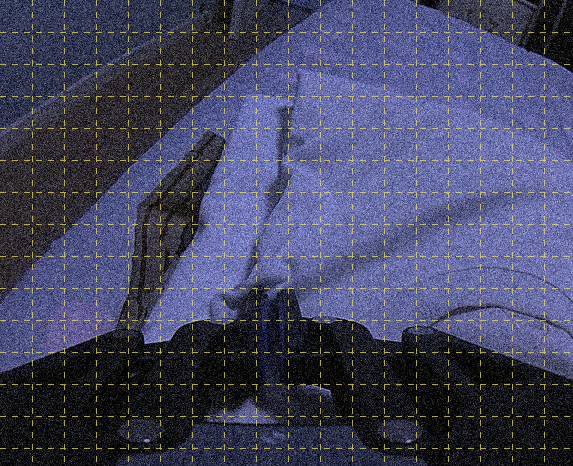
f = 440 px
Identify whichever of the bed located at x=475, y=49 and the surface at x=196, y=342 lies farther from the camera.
bed located at x=475, y=49
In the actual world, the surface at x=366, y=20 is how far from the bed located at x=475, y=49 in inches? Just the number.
14.5
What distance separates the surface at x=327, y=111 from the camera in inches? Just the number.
8.2
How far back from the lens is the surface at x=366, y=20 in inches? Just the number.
45.4
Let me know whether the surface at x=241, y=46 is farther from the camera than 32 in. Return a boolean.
True
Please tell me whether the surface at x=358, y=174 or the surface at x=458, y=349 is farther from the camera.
surface at x=358, y=174
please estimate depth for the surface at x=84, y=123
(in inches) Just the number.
51.6
